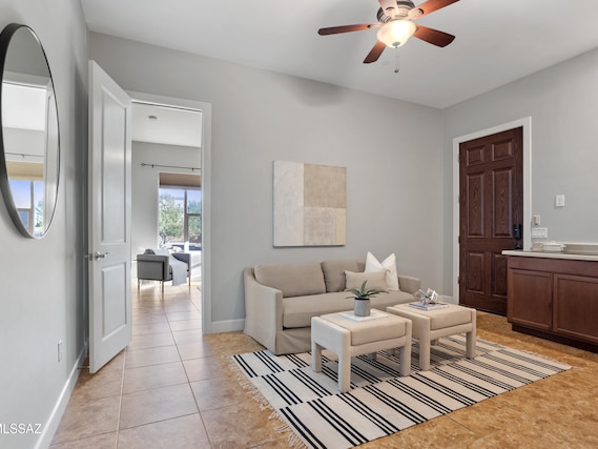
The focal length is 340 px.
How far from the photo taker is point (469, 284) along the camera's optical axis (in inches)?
191

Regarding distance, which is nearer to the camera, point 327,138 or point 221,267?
point 221,267

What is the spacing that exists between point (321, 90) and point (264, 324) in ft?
9.46

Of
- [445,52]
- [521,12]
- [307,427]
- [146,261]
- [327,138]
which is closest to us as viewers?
[307,427]

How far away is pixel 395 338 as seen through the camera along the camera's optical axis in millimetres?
2537

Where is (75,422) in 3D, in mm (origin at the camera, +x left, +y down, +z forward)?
(1288, 1136, 1923)

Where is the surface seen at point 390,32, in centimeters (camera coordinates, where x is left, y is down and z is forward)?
(-65, -137, 245)

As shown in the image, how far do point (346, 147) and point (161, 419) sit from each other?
3595 millimetres

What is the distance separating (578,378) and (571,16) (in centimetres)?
296

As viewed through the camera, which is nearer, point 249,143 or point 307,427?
point 307,427

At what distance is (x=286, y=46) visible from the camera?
3.44 meters

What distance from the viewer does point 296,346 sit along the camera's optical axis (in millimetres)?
3046

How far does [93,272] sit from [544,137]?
480 cm

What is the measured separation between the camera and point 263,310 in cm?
321

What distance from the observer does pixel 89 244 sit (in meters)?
2.53

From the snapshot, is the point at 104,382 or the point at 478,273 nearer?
the point at 104,382

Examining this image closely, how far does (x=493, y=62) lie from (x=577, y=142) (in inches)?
48.3

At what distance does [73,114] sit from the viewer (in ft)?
8.11

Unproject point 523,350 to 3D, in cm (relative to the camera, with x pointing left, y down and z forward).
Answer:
(-204, 115, 319)

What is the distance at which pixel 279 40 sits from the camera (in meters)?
3.33

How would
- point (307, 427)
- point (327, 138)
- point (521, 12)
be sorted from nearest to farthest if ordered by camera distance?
point (307, 427) → point (521, 12) → point (327, 138)

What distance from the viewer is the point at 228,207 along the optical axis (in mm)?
3707

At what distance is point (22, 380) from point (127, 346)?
188 centimetres
